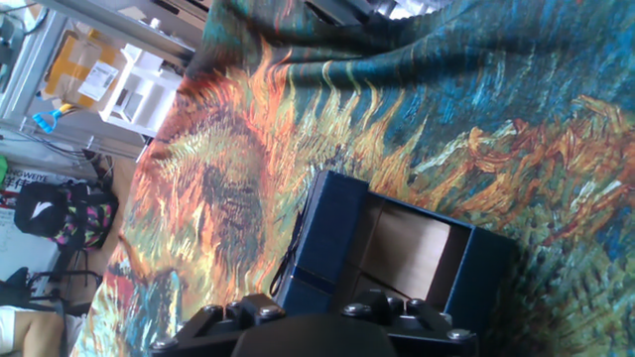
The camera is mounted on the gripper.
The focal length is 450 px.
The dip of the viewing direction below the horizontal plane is 46 deg.
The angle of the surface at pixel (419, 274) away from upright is 89 deg.
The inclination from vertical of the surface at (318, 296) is 46 deg.
